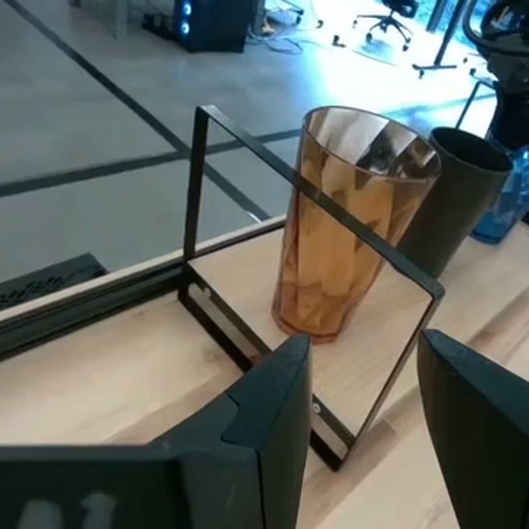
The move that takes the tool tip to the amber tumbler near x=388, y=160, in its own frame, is 4 cm right, 1 cm up and 24 cm forward.
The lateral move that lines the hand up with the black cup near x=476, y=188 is 12 cm right.
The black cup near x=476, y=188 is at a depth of 39 cm.
